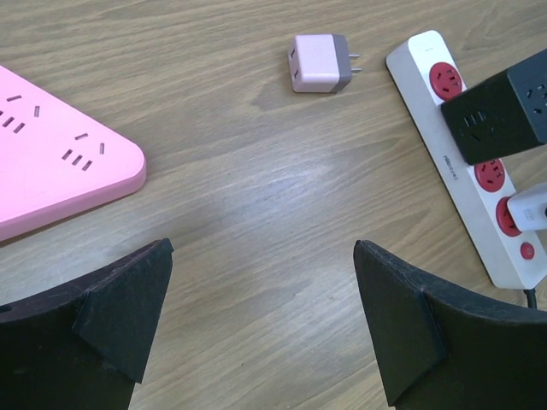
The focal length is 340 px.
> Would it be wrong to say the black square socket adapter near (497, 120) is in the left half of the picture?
yes
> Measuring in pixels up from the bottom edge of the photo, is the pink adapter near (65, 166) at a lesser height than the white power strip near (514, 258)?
no
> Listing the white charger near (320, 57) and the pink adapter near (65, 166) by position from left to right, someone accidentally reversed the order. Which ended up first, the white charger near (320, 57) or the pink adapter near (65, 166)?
the white charger
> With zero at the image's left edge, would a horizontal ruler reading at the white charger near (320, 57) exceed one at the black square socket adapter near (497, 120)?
no
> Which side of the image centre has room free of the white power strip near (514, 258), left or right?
left
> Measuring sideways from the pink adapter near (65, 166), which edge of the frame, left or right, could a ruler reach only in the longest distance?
right
